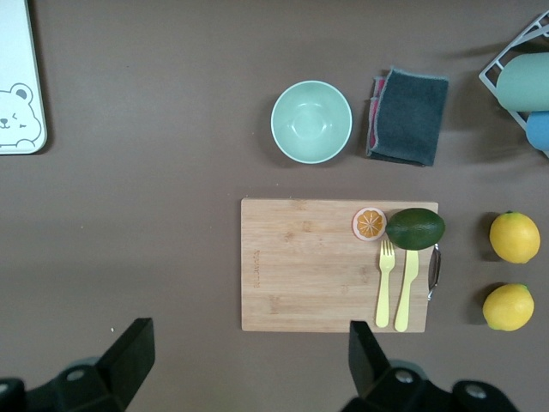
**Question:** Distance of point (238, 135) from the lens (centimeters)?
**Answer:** 55.1

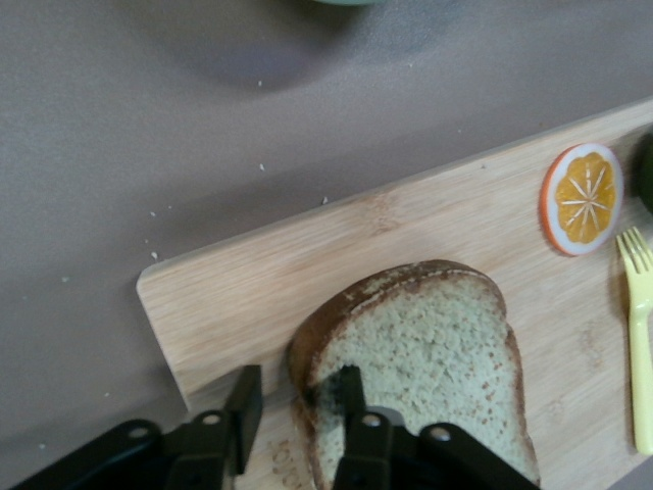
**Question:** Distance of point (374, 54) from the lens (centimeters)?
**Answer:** 17.2

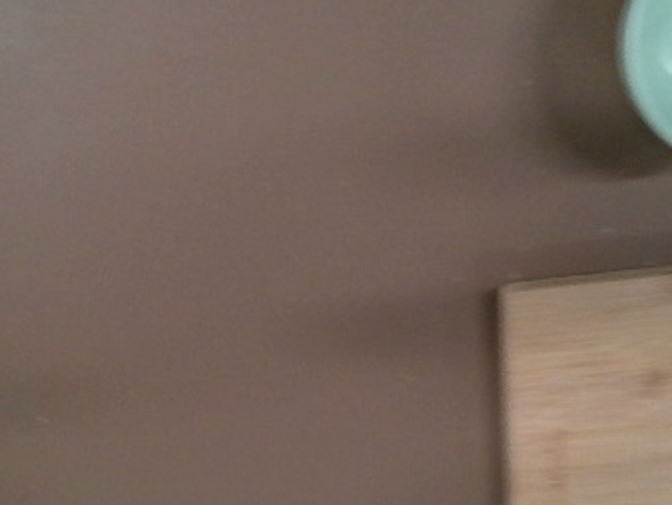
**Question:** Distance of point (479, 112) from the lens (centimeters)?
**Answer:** 42.1

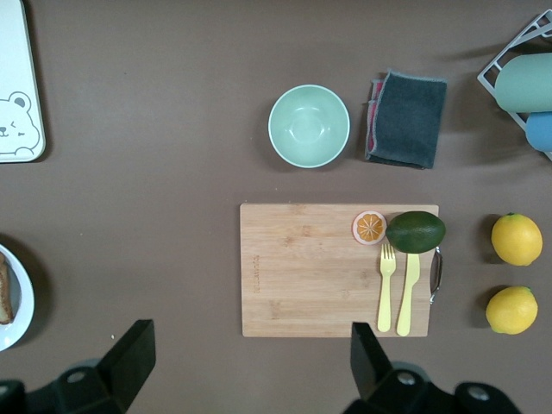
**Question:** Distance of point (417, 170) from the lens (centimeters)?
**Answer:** 55.7

